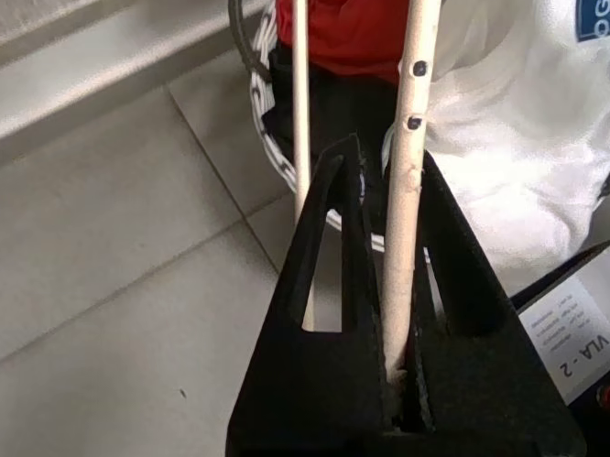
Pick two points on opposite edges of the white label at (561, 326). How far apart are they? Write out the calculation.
Physical size ≈ 10.2 cm
Opposite edges: (541, 298), (599, 378)
Apparent size = √((599 − 541)² + (378 − 298)²) = 99 px
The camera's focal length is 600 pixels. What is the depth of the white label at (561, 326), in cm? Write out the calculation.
Distance from the camera = focal length × physical size / apparent size = 600 × 10.2 / 99 = 61.8 cm
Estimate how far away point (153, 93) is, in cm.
91.8
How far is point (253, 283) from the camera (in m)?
0.87
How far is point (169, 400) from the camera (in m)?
0.81
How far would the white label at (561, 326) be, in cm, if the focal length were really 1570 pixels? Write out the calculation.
Distance from the camera = focal length × physical size / apparent size = 1570 × 10.2 / 99 = 161.8 cm
